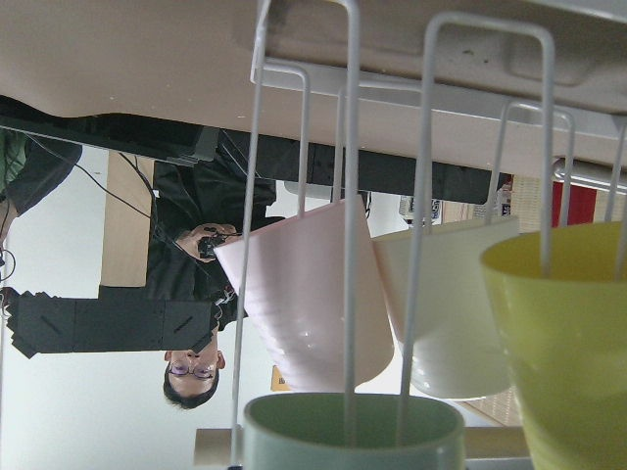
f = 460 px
Input: Looking at this photo, is the surface at <211, 70> or the surface at <184, 318> farther from where the picture was taken?
Output: surface at <184, 318>
Input: Please determine how far apart the surface at <184, 318> and the surface at <113, 61> are. I need it in cm. Just the number.
Output: 89.3
Input: Please determine how far apart the surface at <623, 37> and the surface at <353, 337> are. I need it in cm. Just the number.
Output: 15.2
